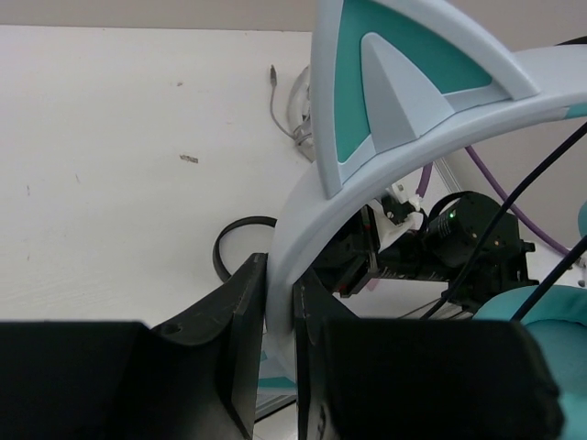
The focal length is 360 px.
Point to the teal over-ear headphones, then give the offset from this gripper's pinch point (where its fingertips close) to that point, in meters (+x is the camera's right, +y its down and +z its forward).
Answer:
(404, 102), offset (0.030, -0.043, -0.071)

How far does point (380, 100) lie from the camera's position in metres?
0.079

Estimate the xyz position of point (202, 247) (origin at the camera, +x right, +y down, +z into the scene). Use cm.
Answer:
(-14.3, 3.7, 56.6)

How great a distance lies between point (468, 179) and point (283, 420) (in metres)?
0.677

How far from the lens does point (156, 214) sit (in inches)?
22.11

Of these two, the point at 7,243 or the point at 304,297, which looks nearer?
the point at 304,297

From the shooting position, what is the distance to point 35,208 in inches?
19.77

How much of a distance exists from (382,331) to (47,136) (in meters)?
0.660

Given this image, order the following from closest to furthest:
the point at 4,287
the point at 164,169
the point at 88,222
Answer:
1. the point at 4,287
2. the point at 88,222
3. the point at 164,169

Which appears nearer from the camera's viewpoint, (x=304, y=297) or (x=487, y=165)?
(x=304, y=297)

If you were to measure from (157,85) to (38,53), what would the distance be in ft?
0.628

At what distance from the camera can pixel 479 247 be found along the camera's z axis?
0.315 metres

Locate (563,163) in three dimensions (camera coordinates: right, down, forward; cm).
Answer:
(54.0, -12.0, 71.2)

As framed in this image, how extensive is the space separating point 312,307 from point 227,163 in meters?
0.583

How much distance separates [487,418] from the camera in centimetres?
2.9

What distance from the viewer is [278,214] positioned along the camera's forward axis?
640 millimetres

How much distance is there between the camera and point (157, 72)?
0.670m

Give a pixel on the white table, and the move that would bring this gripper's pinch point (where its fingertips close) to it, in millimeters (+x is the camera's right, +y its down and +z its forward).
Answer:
(110, 138), offset (-293, -155, 434)

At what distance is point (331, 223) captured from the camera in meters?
0.098
